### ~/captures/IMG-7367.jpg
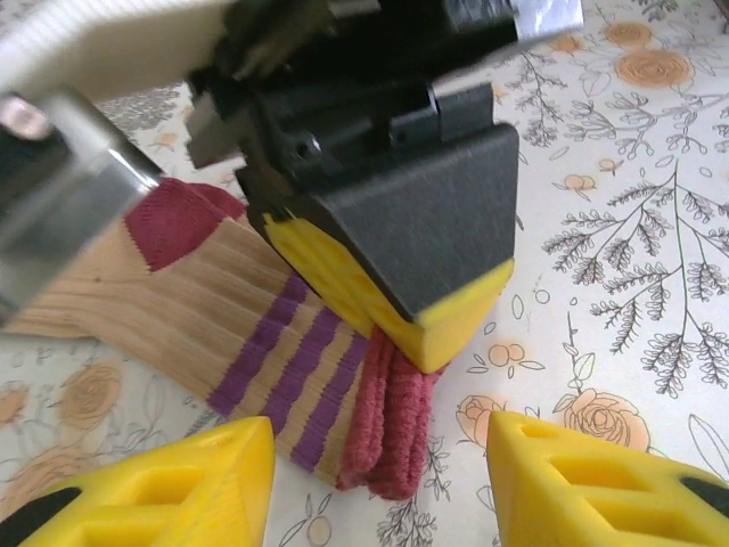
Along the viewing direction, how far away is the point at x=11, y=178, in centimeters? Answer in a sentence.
It's 6.6 centimeters away.
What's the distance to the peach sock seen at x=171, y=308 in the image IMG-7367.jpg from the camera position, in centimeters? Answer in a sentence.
Its depth is about 19.5 centimeters.
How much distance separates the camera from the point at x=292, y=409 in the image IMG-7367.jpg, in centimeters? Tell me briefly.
16.1 centimeters or so.
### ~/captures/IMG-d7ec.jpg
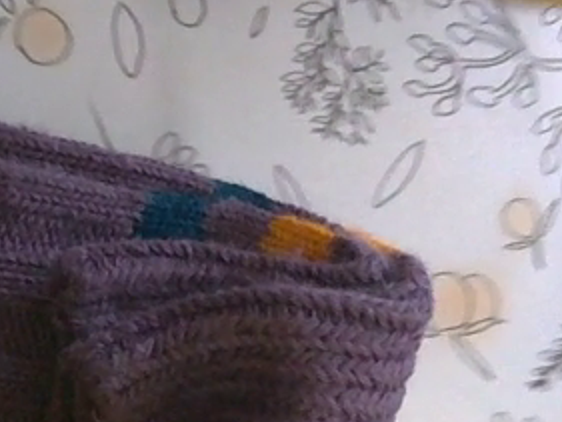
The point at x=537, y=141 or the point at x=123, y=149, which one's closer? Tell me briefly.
The point at x=123, y=149.
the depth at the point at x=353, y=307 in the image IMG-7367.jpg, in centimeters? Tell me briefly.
Maybe 13.0 centimeters.
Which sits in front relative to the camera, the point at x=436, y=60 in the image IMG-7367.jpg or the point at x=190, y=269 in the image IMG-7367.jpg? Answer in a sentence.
That would be the point at x=436, y=60 in the image IMG-7367.jpg.
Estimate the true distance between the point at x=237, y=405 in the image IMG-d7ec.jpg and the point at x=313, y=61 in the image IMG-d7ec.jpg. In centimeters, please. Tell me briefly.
Straight line: 6.2 centimeters.
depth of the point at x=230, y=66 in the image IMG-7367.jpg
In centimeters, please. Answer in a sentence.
That's 9.9 centimeters.
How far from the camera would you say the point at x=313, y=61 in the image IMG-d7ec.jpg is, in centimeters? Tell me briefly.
Close to 12.7 centimeters.
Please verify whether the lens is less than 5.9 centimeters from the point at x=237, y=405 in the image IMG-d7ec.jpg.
no
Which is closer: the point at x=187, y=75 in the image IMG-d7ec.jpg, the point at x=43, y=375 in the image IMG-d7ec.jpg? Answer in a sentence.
The point at x=43, y=375 in the image IMG-d7ec.jpg is closer to the camera.
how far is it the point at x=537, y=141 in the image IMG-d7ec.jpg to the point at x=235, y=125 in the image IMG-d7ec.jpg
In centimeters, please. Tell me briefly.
Around 5.4 centimeters, point to point.
